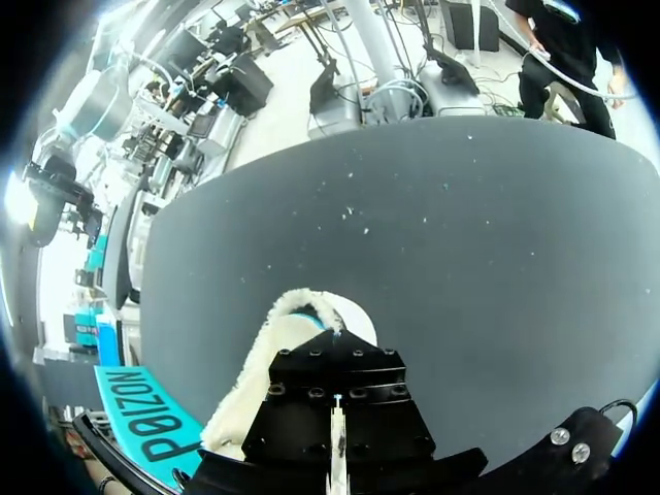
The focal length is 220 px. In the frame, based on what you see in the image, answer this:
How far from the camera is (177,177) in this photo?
80.98 inches

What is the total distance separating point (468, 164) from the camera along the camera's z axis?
0.152 meters

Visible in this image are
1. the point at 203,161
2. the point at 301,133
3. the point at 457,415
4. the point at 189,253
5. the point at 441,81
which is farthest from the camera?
the point at 203,161

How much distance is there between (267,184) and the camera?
240 mm

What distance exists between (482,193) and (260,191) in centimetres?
23.2

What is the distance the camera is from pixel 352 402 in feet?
0.200

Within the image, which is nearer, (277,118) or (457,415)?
(457,415)

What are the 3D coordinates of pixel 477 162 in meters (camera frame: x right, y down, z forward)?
(0.123, -0.079, 0.149)

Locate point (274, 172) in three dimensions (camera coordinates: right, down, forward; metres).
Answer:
(-0.073, -0.096, 0.240)

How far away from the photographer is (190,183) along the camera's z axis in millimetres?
1682

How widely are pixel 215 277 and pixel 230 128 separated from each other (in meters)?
1.829

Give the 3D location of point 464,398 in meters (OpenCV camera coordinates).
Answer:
(0.097, 0.109, 0.116)

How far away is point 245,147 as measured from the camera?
1524 millimetres

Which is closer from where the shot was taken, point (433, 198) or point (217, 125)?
point (433, 198)

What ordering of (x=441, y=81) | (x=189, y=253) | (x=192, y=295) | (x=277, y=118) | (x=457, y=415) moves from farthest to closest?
(x=277, y=118), (x=441, y=81), (x=189, y=253), (x=192, y=295), (x=457, y=415)

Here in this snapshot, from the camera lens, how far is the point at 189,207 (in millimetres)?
322

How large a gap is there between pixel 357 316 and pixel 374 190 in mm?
106

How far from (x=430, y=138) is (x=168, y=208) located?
1.671 feet

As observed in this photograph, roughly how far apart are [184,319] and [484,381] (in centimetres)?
37.3

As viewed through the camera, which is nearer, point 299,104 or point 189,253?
point 189,253

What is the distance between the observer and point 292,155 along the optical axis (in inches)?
9.27

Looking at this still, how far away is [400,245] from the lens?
16.4 centimetres

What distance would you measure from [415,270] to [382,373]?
3.94 inches
